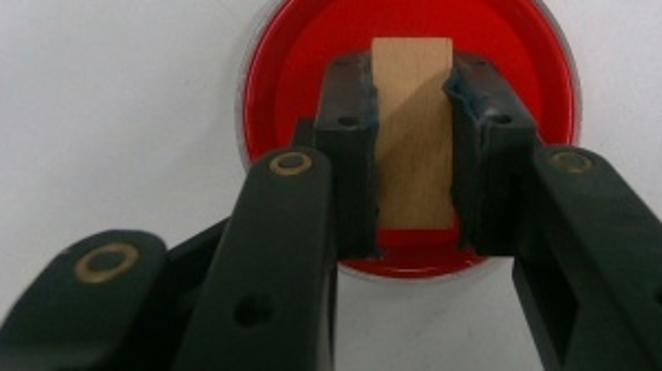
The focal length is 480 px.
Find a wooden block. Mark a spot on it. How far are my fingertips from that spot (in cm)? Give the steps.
Where the fingertips would meet: pixel (403, 103), depth ≈ 10.8 cm
Wooden block: pixel (411, 62), depth ≈ 9.8 cm
Ahead = object depth − fingertip depth = 9.8 − 10.8 = -1.0 cm
Right of the fingertips ≈ 0.1 cm
Down from the fingertips ≈ -0.8 cm
Straight-line distance = √(ahead² + right² + down²) = √((-1.0)² + 0.1² + (-0.8)²) = 1.3 cm
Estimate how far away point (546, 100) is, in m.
0.110
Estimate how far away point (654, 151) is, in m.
0.123
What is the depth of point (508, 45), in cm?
11.1
